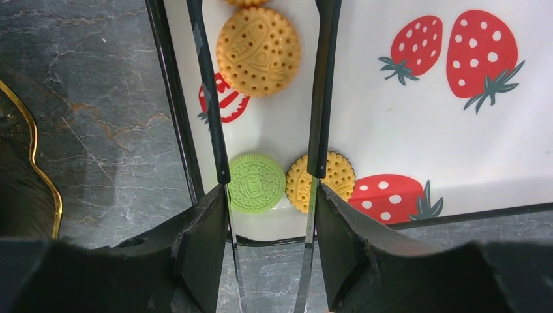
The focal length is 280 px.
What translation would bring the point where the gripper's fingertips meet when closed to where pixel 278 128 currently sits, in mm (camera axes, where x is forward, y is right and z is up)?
(35, 4, 36)

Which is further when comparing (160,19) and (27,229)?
(27,229)

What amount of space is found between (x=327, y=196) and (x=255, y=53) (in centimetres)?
9.0

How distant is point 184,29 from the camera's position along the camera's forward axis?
15.7 cm

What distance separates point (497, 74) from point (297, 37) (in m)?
0.137

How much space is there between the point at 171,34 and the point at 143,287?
140 millimetres

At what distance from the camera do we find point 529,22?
0.173m

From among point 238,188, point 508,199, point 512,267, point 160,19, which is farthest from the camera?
point 508,199

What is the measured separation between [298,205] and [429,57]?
0.420 ft

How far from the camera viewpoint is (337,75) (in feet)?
0.577

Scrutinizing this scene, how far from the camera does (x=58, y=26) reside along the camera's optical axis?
0.157 metres

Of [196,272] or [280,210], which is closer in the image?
[196,272]

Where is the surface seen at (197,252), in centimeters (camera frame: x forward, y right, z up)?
(8.3, -2.3, -2.8)

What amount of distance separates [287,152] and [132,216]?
0.123 m

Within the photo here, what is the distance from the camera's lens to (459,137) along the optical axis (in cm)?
19.8

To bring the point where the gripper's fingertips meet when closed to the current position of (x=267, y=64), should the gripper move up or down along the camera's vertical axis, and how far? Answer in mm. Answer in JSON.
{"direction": "up", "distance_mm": 70}

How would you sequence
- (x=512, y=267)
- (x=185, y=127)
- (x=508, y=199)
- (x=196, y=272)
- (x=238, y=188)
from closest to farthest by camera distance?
1. (x=512, y=267)
2. (x=196, y=272)
3. (x=185, y=127)
4. (x=238, y=188)
5. (x=508, y=199)

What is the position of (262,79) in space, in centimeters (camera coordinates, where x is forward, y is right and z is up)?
(16.3, -0.7, 4.5)

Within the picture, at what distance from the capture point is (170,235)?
0.267 feet

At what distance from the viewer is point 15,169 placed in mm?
170

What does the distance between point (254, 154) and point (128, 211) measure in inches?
4.08

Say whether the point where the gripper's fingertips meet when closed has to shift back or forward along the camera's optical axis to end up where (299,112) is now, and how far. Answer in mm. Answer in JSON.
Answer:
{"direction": "forward", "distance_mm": 32}

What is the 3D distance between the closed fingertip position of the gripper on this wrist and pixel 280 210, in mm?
60

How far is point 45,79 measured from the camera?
16.7 cm

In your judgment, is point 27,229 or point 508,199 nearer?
point 27,229

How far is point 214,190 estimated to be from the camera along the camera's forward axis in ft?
0.428

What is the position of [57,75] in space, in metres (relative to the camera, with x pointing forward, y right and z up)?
(0.167, -0.130, 0.049)
